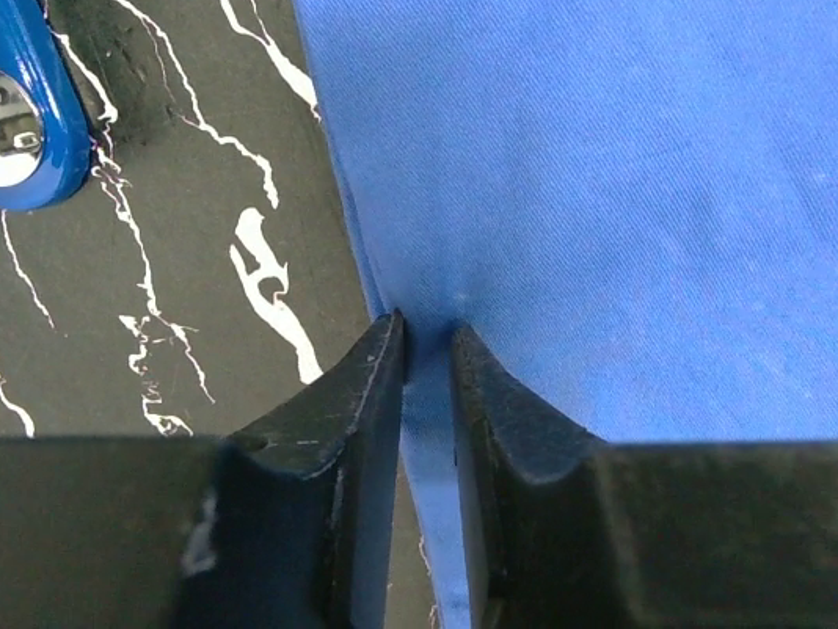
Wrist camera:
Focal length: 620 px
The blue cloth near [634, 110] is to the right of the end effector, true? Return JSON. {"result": true}
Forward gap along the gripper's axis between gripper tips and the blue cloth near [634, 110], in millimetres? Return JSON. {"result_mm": 21}
